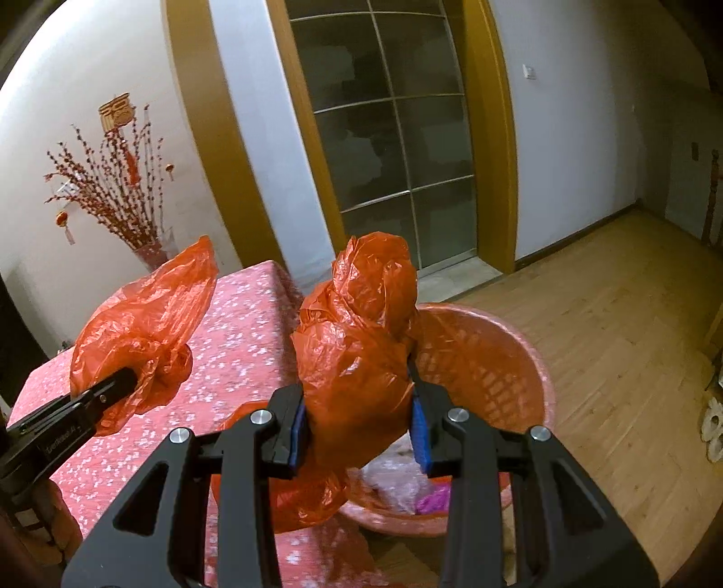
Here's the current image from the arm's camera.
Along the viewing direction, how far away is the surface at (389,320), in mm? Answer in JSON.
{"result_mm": 101}

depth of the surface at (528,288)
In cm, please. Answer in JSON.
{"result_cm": 142}

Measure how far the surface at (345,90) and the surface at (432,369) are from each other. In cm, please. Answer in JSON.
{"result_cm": 124}

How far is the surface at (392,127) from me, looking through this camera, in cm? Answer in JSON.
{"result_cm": 120}

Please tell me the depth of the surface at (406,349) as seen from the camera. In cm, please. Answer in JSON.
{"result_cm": 10}

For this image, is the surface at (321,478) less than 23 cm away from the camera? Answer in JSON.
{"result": true}

